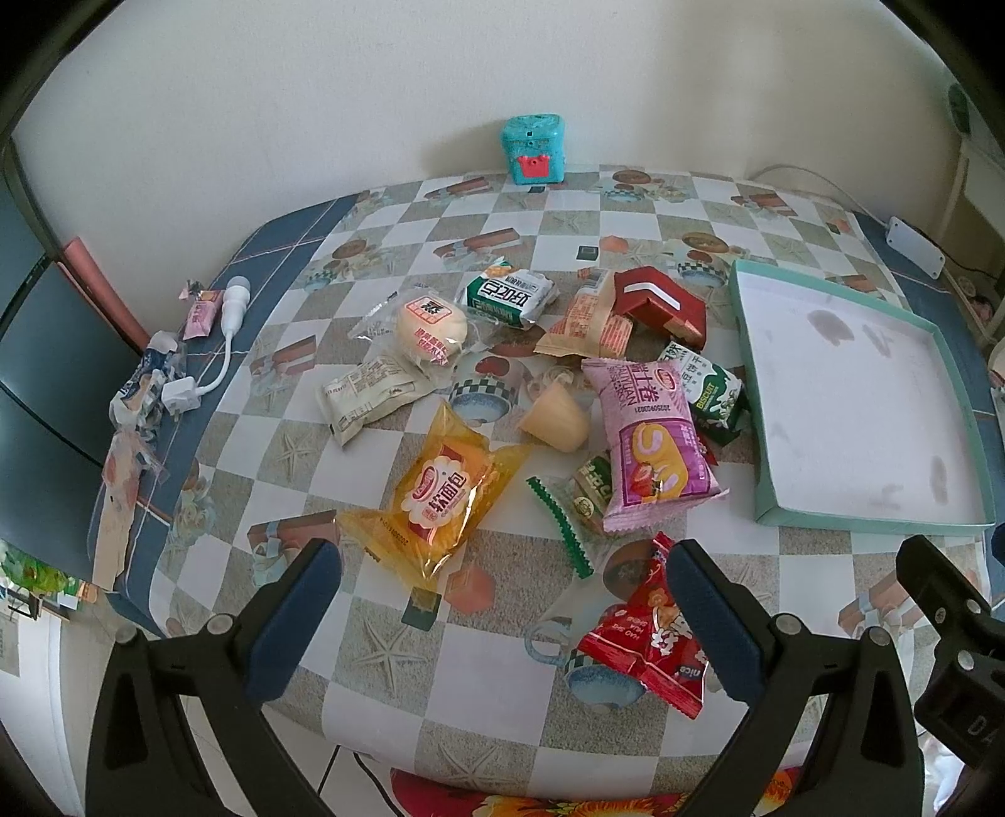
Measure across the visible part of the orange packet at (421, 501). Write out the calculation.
True size ≈ 9.5 cm
Edge pixels: (380, 561), (471, 429)
Size in pixels = √((471 - 380)² + (561 - 429)²) = 160 px
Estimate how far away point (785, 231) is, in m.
0.333
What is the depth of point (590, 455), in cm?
24.4
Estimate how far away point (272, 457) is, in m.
0.291
